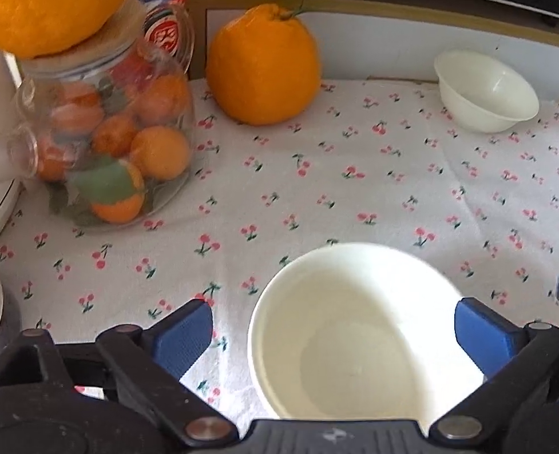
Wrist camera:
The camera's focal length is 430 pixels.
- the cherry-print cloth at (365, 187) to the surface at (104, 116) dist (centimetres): 19.7
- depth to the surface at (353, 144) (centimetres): 35.3
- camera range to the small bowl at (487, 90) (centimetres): 40.0
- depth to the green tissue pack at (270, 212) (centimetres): Not in view.
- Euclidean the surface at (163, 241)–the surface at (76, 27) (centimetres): 14.8
